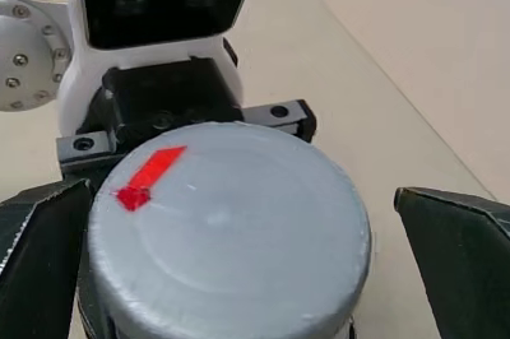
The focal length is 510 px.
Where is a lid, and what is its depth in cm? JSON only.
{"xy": [225, 233], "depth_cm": 8.2}
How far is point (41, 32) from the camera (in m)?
0.205
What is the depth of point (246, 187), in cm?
8.9
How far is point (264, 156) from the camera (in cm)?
9.5
